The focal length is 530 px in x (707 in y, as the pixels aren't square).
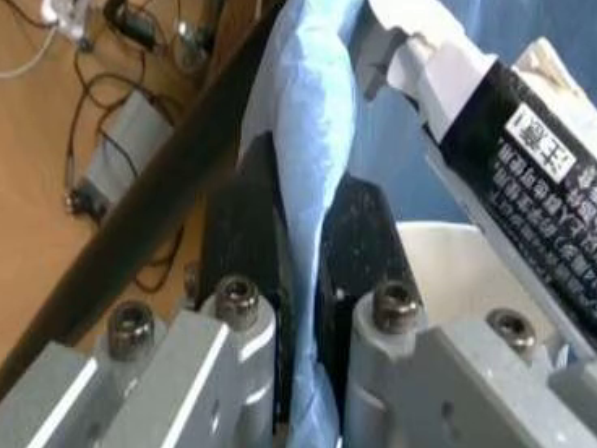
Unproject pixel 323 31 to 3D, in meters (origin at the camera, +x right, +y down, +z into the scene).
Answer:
(0.006, -0.032, 0.114)

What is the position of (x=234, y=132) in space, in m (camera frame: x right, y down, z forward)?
(-0.048, -0.052, 0.388)

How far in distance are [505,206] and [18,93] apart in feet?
3.555

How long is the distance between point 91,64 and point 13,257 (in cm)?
44.4

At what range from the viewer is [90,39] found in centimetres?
117.8

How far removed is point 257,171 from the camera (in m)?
0.116

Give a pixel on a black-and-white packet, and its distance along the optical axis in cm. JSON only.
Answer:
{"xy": [571, 215], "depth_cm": 11.6}

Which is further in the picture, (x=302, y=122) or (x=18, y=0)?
(x=18, y=0)

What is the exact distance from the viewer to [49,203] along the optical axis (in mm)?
950

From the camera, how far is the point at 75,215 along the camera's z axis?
98.2 centimetres

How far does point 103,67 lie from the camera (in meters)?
1.184

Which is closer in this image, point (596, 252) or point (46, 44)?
point (596, 252)

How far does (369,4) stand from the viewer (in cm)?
13.2

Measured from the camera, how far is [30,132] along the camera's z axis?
38.59 inches

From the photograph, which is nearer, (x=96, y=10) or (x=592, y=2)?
(x=592, y=2)

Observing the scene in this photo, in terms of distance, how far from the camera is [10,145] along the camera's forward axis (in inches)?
36.97

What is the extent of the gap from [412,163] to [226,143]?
0.212 m
